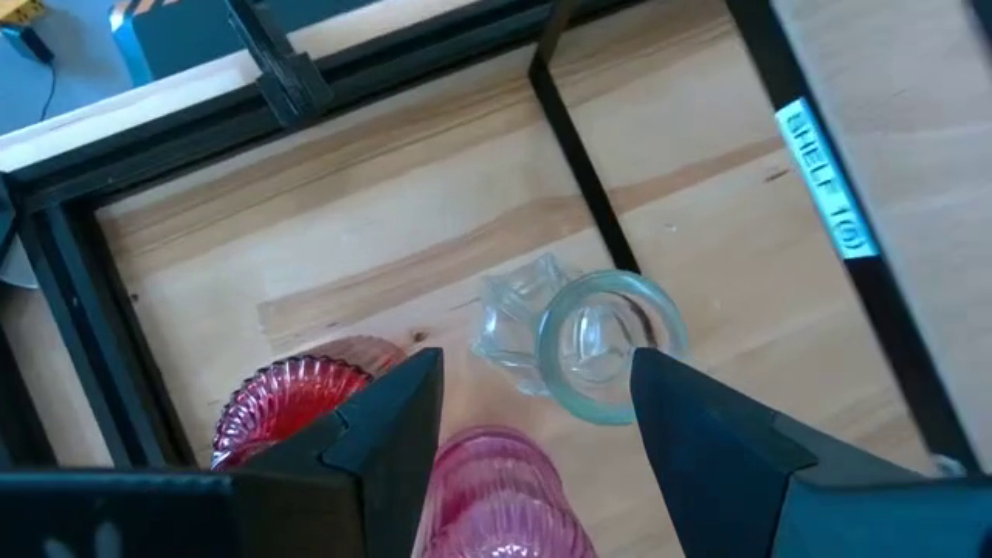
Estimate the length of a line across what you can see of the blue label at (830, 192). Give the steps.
True size: about 3.6 cm
Edge pixels: (789, 104), (861, 257)
Size in the image = sqrt((861 - 789)^2 + (257 - 104)^2) = 169 px
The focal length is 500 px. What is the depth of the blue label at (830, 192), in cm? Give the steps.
Depth = focal length * true size / size in the image = 500 * 3.6 / 169 = 10.7 cm
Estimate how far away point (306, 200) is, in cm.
23.7
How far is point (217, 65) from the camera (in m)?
0.234
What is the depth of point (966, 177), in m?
0.104
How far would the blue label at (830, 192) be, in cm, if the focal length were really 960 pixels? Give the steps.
Depth = focal length * true size / size in the image = 960 * 3.6 / 169 = 20.4 cm
